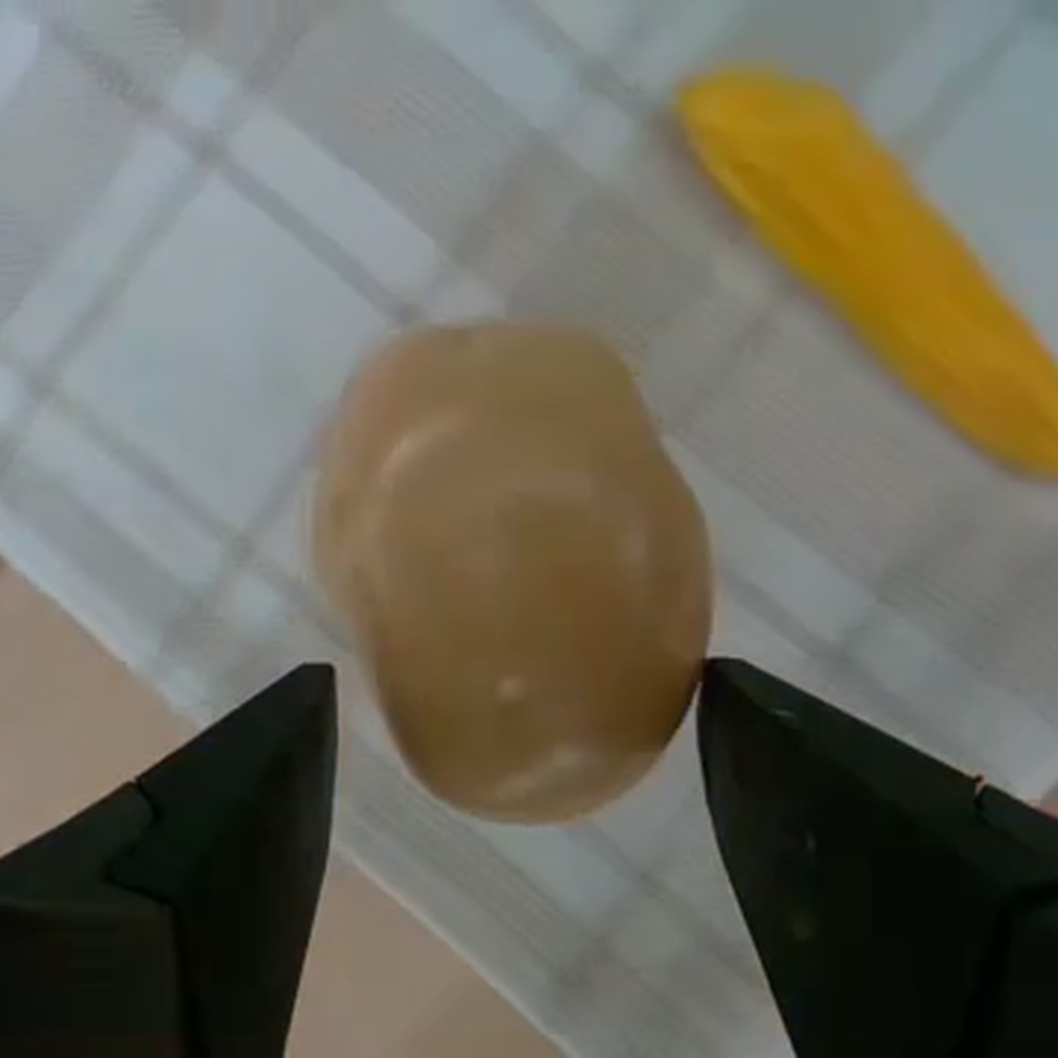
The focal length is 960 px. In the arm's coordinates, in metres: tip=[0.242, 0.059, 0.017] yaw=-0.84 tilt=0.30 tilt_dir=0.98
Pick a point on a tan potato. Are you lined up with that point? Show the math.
Tan potato: pixel (512, 568)
Where the gripper would land: (496, 704)
Gap right in the picture ≈ 0.002 m
Gap up in the picture ≈ 0.017 m
Picture right, in the arm's axes = (cos(yaw), sin(yaw)) = (cos(-0.84), sin(-0.84)) = (0.667, -0.745)
Picture up, in the arm's axes = (-sin(yaw), cos(yaw)) = (0.745, 0.667)
Move = gap right · picture right + gap up · picture up = 0.002 · (0.667, -0.745) + 0.017 · (0.745, 0.667) = (0.014, 0.010) m
New position = tip + move = (0.242, 0.059) + (0.014, 0.010) = (0.256, 0.069) m
Distance to move = √(0.014² + 0.010²) = 0.017 m
Lined up (within 0.02 m)? 0.017 < 0.02, so yes
